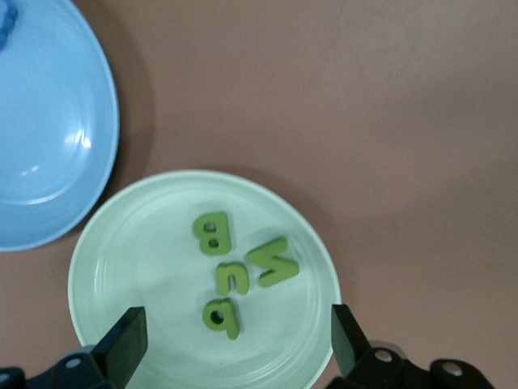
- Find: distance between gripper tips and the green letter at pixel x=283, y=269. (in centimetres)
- 6.9 centimetres
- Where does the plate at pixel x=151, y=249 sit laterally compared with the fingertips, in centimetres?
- left: 7.3 centimetres
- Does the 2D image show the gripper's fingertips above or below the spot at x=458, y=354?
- above
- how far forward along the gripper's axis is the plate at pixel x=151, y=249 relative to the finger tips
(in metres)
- 0.080 metres
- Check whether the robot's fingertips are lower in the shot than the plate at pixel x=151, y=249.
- yes
